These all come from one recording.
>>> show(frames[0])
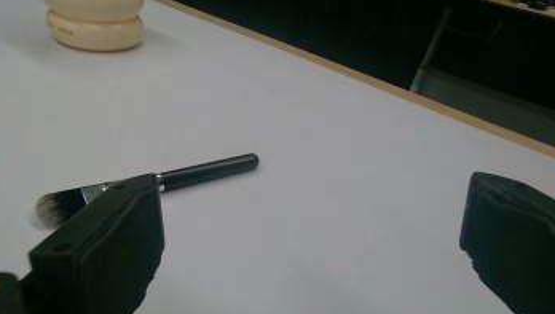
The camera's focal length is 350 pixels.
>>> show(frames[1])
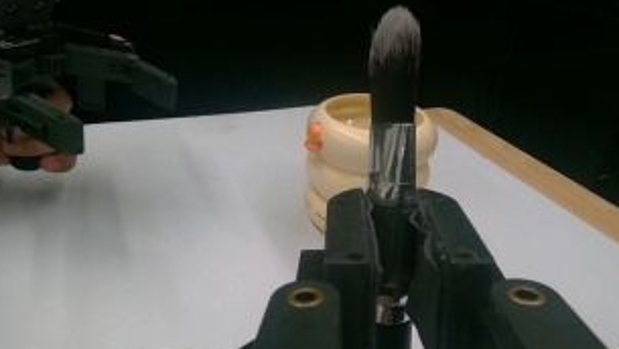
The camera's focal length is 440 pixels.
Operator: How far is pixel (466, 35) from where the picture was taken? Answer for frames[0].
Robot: Around 153.2cm.
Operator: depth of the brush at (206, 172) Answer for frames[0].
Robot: Its depth is about 24.0cm.
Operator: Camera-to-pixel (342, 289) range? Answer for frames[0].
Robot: It's 18.7cm away.
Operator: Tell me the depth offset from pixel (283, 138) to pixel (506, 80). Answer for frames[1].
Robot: Pixel (506, 80) sits 88.9cm further back.
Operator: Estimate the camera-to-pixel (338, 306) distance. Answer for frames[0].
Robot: The depth is 17.8cm.
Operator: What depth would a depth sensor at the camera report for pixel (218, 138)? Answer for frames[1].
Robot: Its depth is about 51.8cm.
